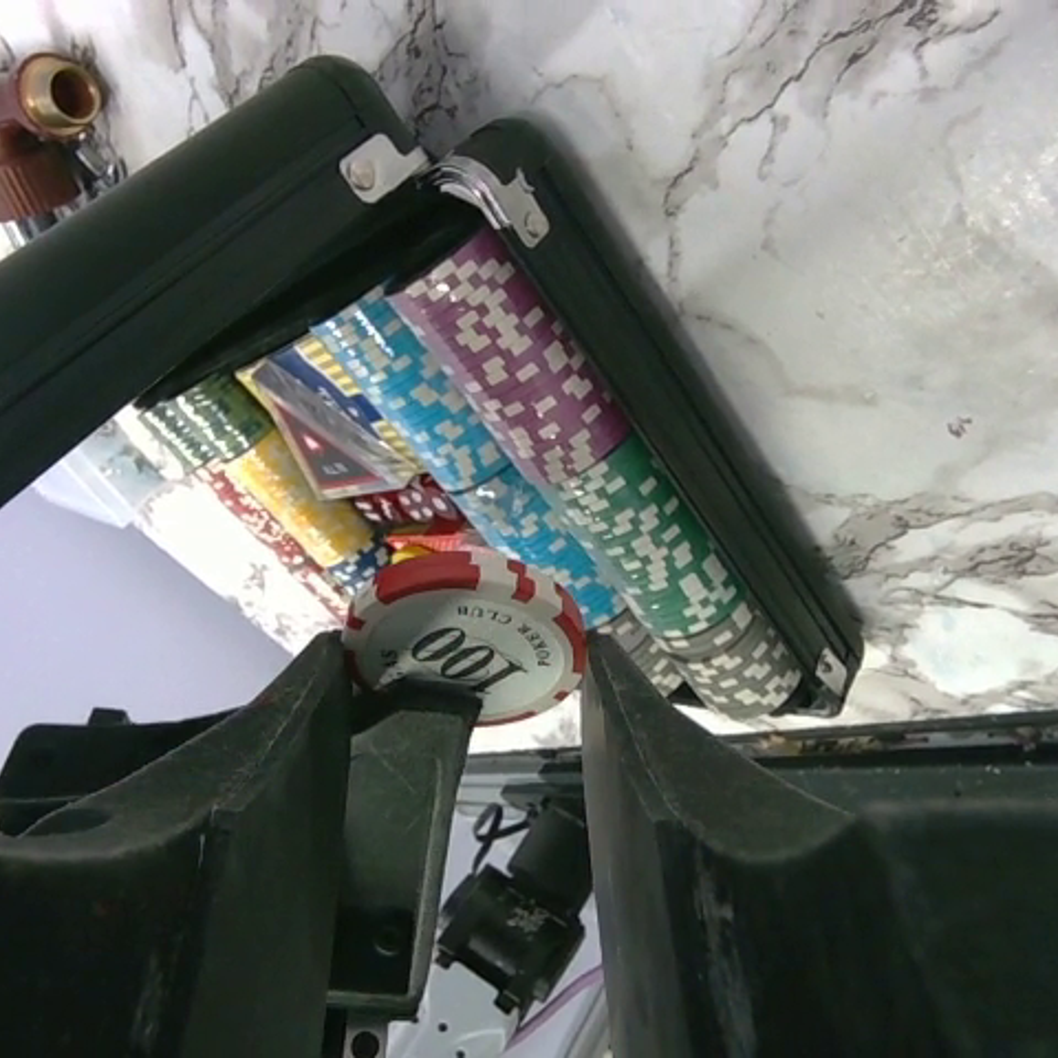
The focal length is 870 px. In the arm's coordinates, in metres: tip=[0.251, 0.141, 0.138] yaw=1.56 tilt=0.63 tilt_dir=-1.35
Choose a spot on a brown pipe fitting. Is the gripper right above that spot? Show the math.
Brown pipe fitting: pixel (18, 111)
Where the gripper would land: (473, 648)
Gap right in the image ≈ -0.260 m
Gap up in the image ≈ -0.035 m (as if seen from straight overhead; perspective puts the point's pixel above the landing spot)
Image right, in the arm's axes = (cos(yaw), sin(yaw)) = (cos(1.56), sin(1.56)) = (0.011, 1.000)
Image up, in the arm's axes = (-sin(yaw), cos(yaw)) = (-1.000, 0.011)
Move = gap right × image right + gap up × image up = -0.260 × (0.011, 1.000) + (-0.035) × (-1.000, 0.011) = (0.032, -0.260) m
Goal = tip + move = (0.251, 0.141) + (0.032, -0.260) = (0.283, -0.119) m
Length of the move = √(0.032² + (-0.260)²) = 0.262 m
Lined up (within 0.02 m)? 0.262 ≥ 0.02, so no
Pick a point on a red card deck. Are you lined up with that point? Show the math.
Red card deck: pixel (327, 452)
Where the gripper would land: (473, 648)
Gap right in the image ≈ -0.135 m
Gap up in the image ≈ -0.130 m (as if seen from straight overhead; perspective puts the point's pixel above the landing spot)
Image right, in the arm's axes = (cos(yaw), sin(yaw)) = (cos(1.56), sin(1.56)) = (0.011, 1.000)
Image up, in the arm's axes = (-sin(yaw), cos(yaw)) = (-1.000, 0.011)
Move = gap right × image right + gap up × image up = -0.135 × (0.011, 1.000) + (-0.130) × (-1.000, 0.011) = (0.129, -0.136) m
Goal = tip + move = (0.251, 0.141) + (0.129, -0.136) = (0.380, 0.005) m
Length of the move = √(0.129² + (-0.136)²) = 0.187 m
Lined up (within 0.02 m)? 0.187 ≥ 0.02, so no
